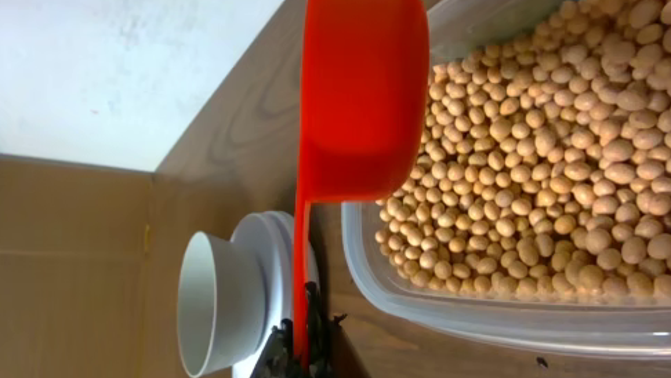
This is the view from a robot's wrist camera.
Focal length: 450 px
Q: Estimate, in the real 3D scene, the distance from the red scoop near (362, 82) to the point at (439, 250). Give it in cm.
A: 10.6
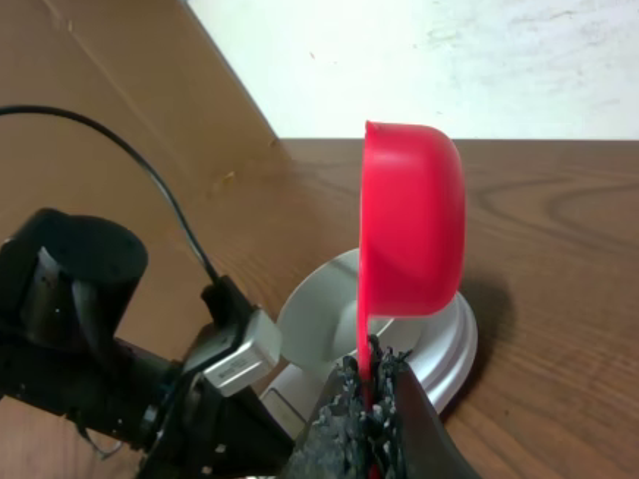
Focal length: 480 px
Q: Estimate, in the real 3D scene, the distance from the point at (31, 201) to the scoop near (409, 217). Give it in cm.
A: 103.3
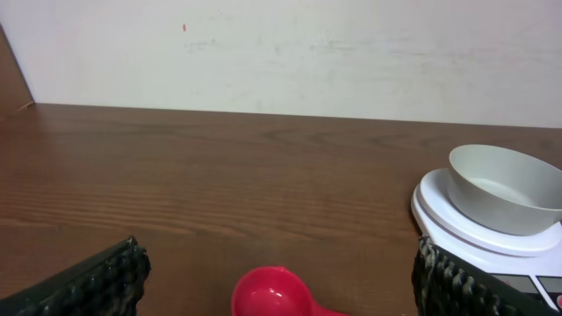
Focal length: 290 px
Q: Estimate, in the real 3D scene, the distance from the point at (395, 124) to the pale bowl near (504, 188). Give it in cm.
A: 27.7
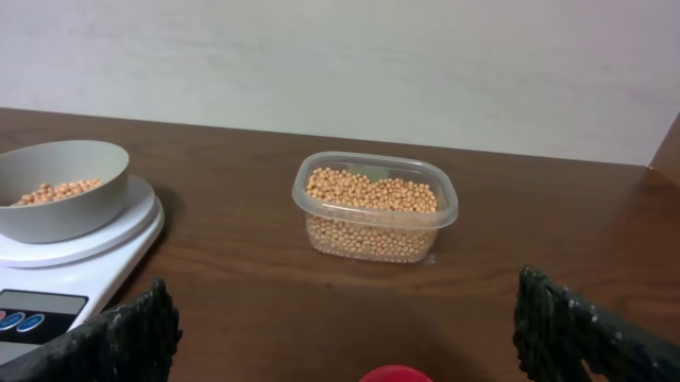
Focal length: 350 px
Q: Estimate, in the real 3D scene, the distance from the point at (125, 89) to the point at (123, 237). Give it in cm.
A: 39.1
